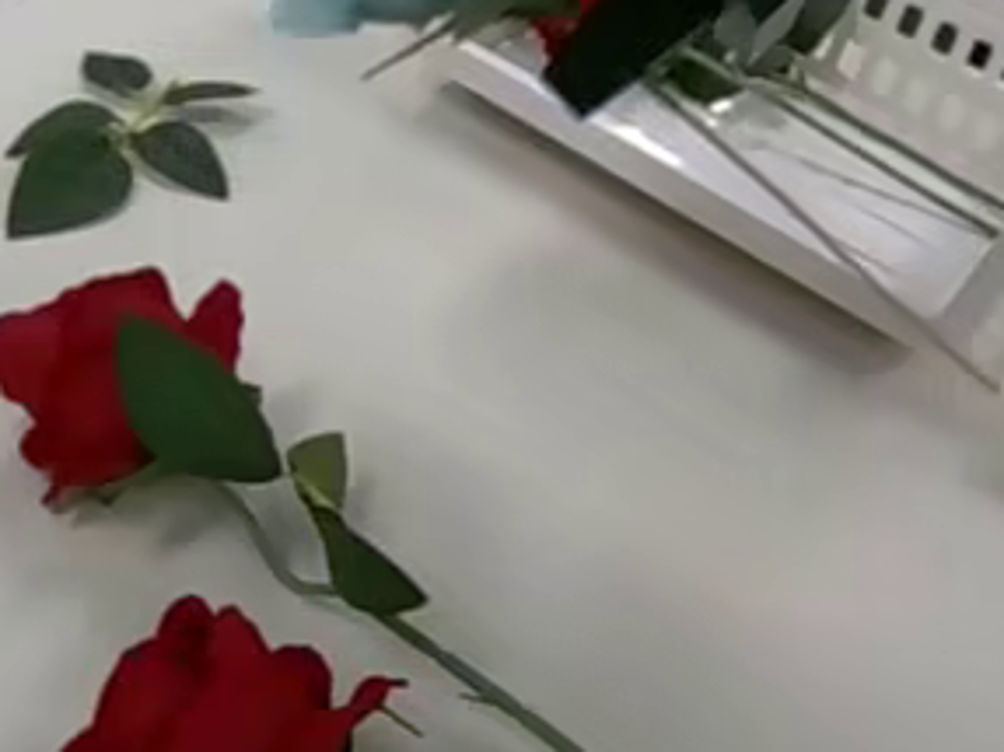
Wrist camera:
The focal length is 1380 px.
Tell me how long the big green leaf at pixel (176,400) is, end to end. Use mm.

About 66 millimeters, I think.

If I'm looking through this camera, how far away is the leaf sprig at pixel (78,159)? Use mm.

About 614 millimeters from the camera.

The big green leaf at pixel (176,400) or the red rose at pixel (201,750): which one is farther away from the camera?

Probably the big green leaf.

